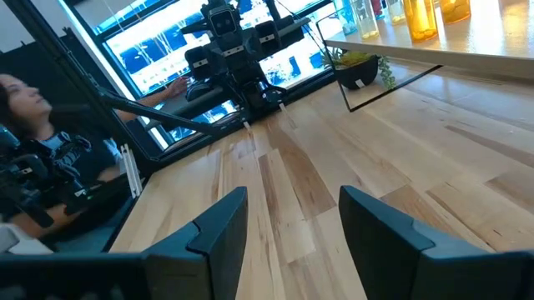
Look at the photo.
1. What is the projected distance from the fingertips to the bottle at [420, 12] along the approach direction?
around 0.168 metres
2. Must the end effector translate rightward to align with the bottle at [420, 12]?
yes
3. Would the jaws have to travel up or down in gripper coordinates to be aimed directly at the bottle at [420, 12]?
up
